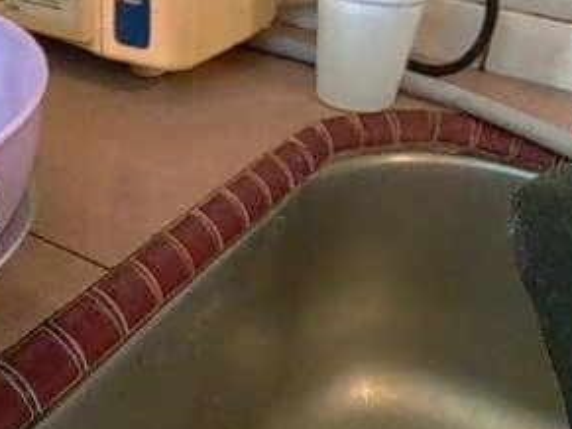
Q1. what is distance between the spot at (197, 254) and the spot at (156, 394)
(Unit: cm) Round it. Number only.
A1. 5

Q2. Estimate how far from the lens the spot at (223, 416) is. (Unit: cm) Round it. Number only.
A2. 31

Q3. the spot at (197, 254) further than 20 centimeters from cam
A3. yes

